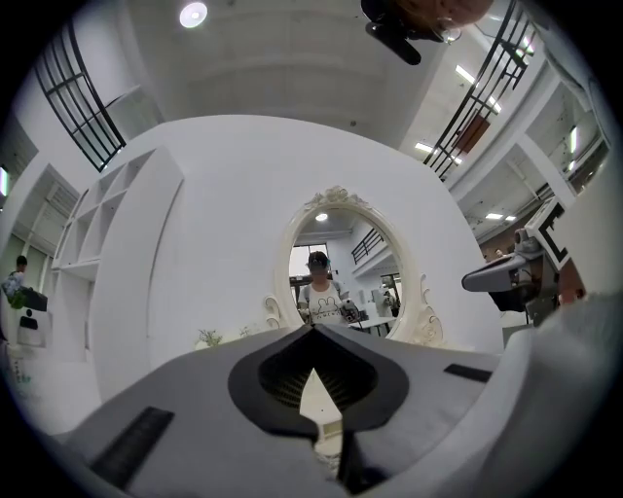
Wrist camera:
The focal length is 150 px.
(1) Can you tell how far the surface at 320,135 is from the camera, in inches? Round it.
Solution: 38 inches
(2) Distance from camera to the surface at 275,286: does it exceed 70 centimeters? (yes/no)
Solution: no
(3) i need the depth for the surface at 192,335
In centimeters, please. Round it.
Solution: 39 centimeters
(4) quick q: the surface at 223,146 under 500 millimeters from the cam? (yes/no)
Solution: no
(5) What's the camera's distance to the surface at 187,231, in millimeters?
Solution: 555 millimeters
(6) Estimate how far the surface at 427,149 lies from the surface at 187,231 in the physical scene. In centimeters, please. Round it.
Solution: 625 centimeters
